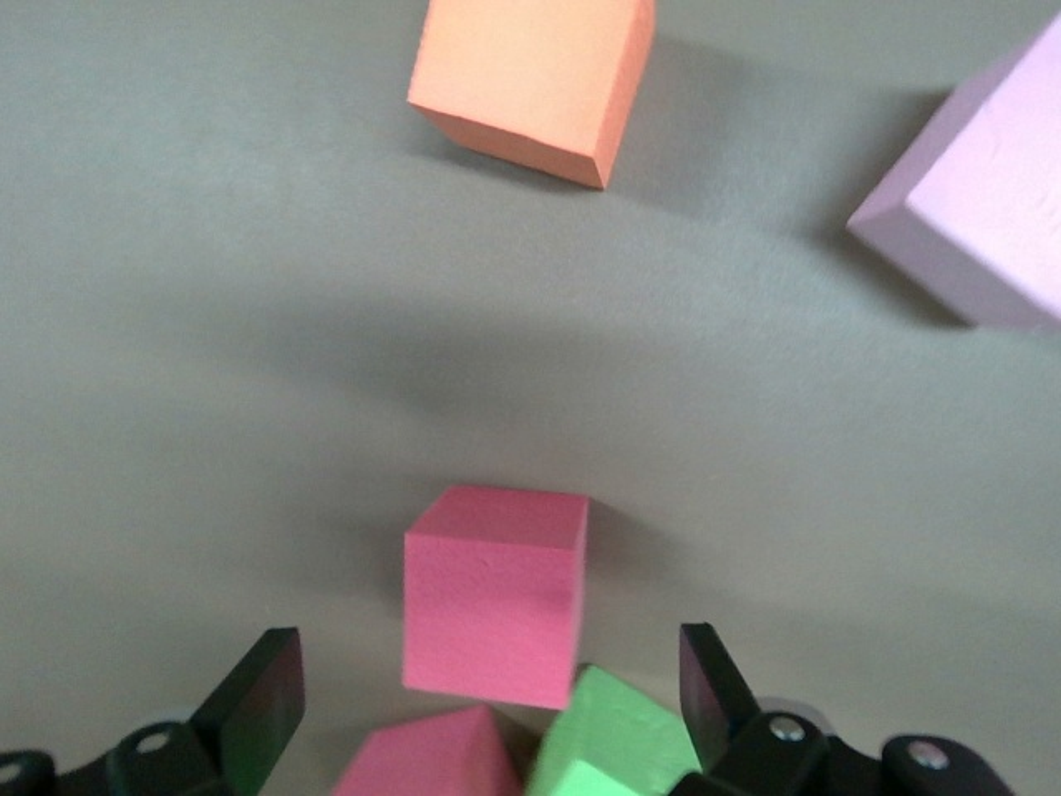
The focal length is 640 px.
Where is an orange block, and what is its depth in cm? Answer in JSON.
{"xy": [528, 82], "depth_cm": 18.9}
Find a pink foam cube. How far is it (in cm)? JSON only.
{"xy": [494, 556], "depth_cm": 20.8}
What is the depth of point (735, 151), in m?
0.237
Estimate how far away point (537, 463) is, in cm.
26.9
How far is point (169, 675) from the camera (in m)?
0.320
